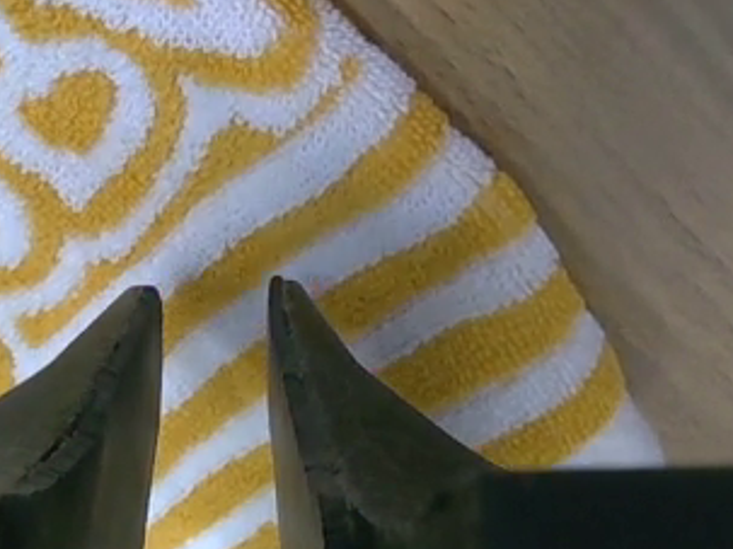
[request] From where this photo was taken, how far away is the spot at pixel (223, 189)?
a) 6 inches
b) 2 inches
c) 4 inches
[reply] a) 6 inches
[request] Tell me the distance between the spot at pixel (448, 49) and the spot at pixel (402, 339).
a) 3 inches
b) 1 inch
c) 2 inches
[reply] c) 2 inches
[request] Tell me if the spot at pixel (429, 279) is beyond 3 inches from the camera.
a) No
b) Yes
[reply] b) Yes
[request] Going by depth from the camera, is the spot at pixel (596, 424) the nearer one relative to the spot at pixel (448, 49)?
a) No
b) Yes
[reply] a) No
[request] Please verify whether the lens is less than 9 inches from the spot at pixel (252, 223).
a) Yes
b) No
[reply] a) Yes
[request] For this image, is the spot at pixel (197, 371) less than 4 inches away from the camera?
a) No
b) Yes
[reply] a) No
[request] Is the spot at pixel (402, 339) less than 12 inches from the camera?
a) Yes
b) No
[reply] a) Yes
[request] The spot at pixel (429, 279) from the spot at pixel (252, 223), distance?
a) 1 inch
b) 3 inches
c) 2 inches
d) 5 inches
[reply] a) 1 inch
